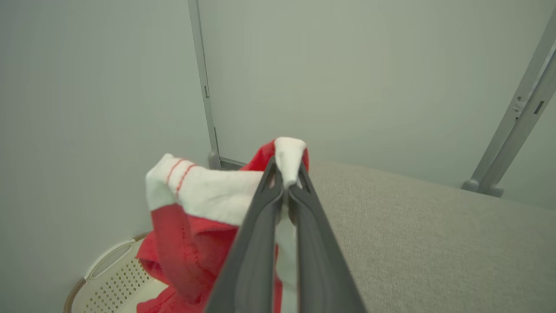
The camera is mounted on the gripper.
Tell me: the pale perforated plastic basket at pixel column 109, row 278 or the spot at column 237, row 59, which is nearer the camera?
the pale perforated plastic basket at pixel column 109, row 278

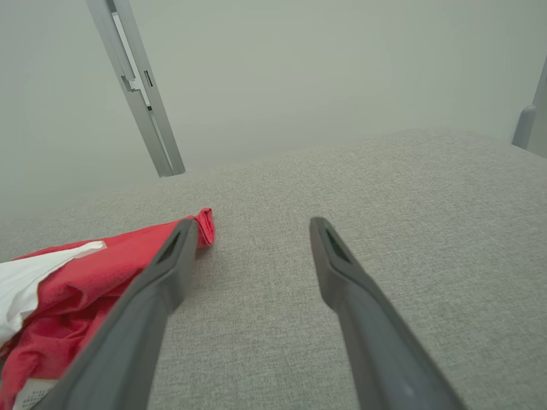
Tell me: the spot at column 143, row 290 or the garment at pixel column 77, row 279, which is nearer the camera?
the spot at column 143, row 290

